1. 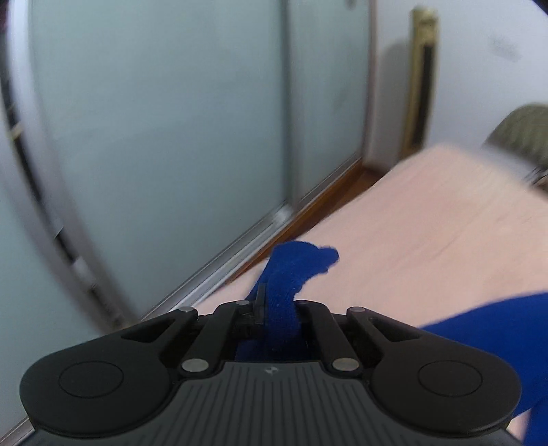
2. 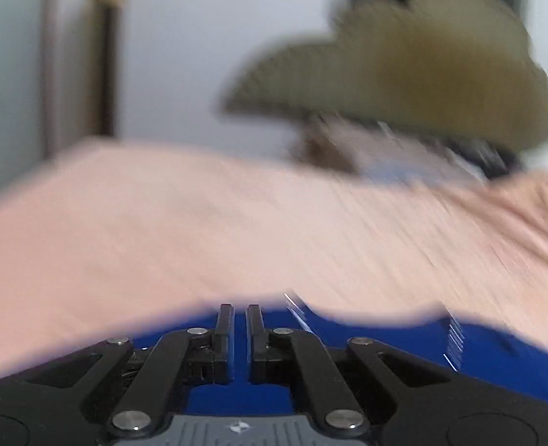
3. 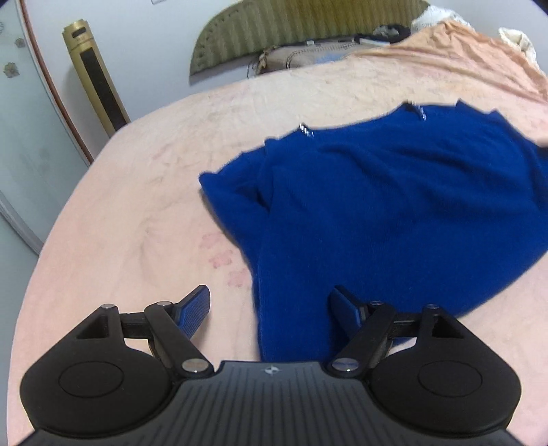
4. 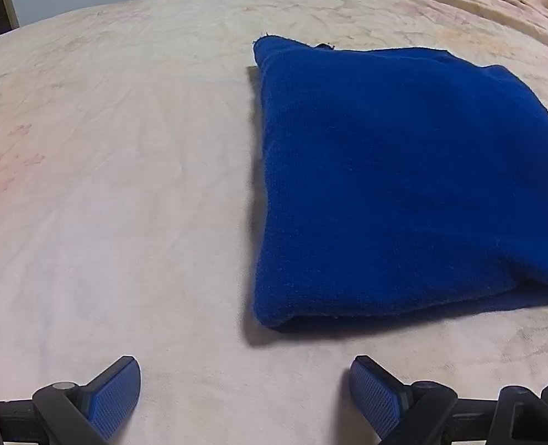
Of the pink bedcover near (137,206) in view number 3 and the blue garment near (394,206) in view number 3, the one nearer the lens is the blue garment.
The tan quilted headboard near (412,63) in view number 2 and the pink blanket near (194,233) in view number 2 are 54 in apart.
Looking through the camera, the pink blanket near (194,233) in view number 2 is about 18 in away.
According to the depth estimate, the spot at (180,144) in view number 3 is 16 in from the camera.
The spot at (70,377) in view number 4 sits 6 in from the camera.
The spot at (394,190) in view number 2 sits 29 in from the camera.
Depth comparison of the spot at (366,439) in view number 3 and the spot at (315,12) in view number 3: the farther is the spot at (315,12) in view number 3.
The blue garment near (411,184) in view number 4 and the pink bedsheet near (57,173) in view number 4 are 9 in apart.
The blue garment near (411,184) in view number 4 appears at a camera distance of 7 in.
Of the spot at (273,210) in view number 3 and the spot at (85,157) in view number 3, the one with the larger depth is the spot at (85,157) in view number 3.
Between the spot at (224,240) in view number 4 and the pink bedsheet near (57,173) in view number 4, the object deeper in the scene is the pink bedsheet near (57,173) in view number 4.
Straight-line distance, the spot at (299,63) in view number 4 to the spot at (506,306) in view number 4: 8 in.
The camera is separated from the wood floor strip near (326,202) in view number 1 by 48 in.
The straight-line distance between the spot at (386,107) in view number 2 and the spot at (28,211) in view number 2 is 57 in.
